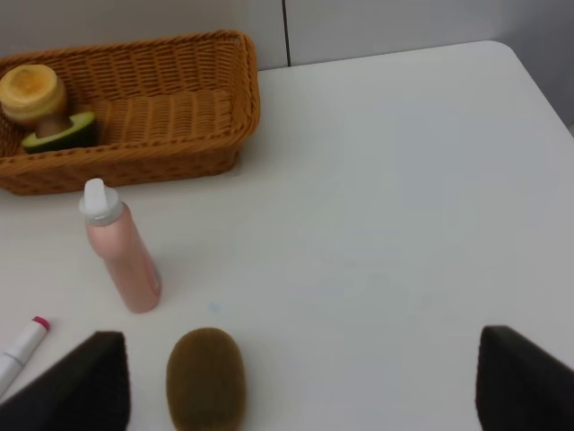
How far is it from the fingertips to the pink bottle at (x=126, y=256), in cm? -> 29.6 cm
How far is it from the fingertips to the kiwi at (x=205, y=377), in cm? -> 26.4 cm
